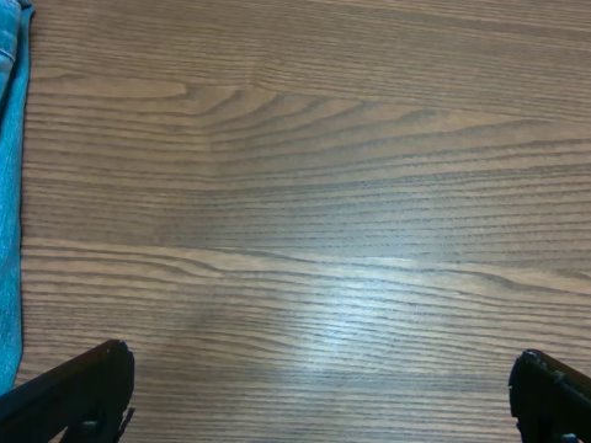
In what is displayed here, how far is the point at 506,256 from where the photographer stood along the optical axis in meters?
0.268

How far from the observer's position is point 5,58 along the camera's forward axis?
0.270 meters

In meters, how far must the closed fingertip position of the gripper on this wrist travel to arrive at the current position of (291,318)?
0.160

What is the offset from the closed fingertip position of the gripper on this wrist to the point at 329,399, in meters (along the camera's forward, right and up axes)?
(0.144, 0.014, -0.073)

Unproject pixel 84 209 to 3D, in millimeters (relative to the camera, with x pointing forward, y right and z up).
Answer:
(269, -136, 8)

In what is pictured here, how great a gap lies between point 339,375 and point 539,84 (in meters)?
0.278

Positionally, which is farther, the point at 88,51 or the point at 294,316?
the point at 88,51

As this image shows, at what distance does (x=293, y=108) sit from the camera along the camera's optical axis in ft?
0.970

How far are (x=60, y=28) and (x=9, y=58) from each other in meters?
0.053

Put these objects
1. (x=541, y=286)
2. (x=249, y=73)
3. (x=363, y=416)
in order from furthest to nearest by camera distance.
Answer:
(x=249, y=73)
(x=541, y=286)
(x=363, y=416)

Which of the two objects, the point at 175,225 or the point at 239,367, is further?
the point at 175,225

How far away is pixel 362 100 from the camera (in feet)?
0.984

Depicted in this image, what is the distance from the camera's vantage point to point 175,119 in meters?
0.290

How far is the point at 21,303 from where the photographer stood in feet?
0.818

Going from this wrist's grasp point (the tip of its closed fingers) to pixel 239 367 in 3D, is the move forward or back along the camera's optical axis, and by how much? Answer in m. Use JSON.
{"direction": "forward", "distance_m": 0.148}

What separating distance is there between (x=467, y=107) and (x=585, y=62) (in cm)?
12.3

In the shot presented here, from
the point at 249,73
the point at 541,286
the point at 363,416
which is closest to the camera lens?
the point at 363,416

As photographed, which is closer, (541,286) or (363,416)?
(363,416)

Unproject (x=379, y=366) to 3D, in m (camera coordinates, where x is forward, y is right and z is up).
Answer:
(0.245, 0.053, -0.090)

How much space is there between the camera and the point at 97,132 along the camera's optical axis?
11.23 inches

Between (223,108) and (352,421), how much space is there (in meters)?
0.226

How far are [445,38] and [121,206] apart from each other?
0.280 meters

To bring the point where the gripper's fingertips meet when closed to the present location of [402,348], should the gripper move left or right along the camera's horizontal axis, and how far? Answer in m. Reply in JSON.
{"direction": "right", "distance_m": 0.061}

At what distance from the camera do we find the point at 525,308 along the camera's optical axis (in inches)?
10.13

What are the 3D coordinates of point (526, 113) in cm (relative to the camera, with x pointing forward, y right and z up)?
(30.2, 18.3, 8.5)

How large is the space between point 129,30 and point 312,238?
0.212 meters

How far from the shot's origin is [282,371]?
9.56 inches
